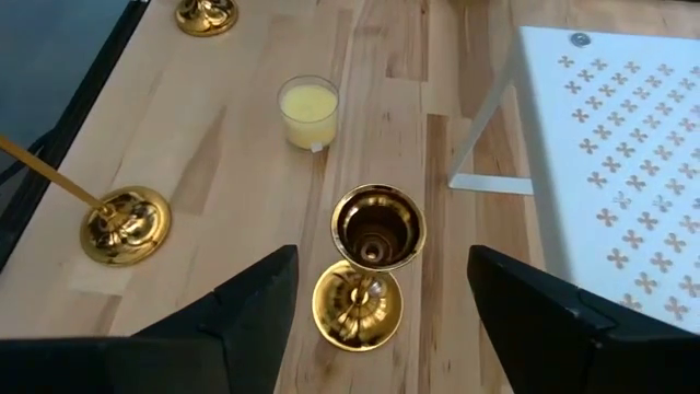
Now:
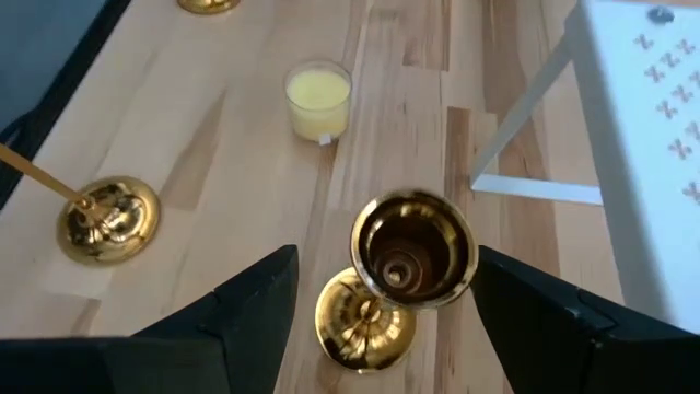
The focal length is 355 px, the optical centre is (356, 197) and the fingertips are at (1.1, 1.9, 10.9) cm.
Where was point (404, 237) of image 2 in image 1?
[376, 223]
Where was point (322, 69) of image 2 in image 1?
[311, 85]
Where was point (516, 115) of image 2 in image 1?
[479, 120]
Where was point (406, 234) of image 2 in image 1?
[377, 221]
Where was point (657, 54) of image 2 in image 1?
[576, 71]
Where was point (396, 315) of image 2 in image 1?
[383, 302]
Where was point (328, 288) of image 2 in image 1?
[322, 279]
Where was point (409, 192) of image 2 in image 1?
[375, 185]
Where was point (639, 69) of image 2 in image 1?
[561, 84]
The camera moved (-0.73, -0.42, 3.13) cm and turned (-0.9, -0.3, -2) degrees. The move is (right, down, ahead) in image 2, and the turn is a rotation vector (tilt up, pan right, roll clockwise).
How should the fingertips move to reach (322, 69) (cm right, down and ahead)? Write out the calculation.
Same point in image 1: (311, 85)
Lens distortion: small
With the camera's turn undone = (311, 85) rotated by (0.9, 0.3, 2) degrees = (317, 77)
Parallax in y = 77 − 69 = 8 px, too small to triangulate
Estimated depth ≈ 27.5 cm
Right of the camera = (x − centre x) × depth / focal length = (322 − 356) × 27.5 / 355 = -2.6 cm
Down from the camera = (y − centre y) × depth / focal length = (69 − 197) × 27.5 / 355 = -9.9 cm
From the fingertips = (right, down, depth) − fingertips = (-2.6, -9.9, 27.5) − (1.1, 1.9, 10.9) = (-3.7, -11.8, 16.6) cm
Would closing now pinch that exact spot? no
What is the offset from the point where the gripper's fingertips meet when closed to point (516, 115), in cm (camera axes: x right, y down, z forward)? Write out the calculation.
Same point in image 1: (479, 120)
Lens distortion: small
With the camera's turn undone = (479, 120) rotated by (0.9, 0.3, 2) degrees = (484, 118)
Parallax in x = 484 − 516 = -32 px
Pixels from centre = 484 − 356 = 128 px
Depth = (focal length × move right − pixels from centre × move ahead) / parallax = (355 × (-0.73) − 128 × 3.13) / (-32) = (-259.15 − 400.64) / (-32) = -659.79 / (-32) = 20.6 cm
Right of the camera = (x − centre x) × depth / focal length = (516 − 356) × 20.6 / 355 = 9.3 cm
Down from the camera = (y − centre y) × depth / focal length = (115 − 197) × 20.6 / 355 = -4.8 cm
From the fingertips = (right, down, depth) − fingertips = (9.3, -4.8, 20.6) − (1.1, 1.9, 10.9) = (8.2, -6.7, 9.7) cm
Would closing now pinch that exact spot? no
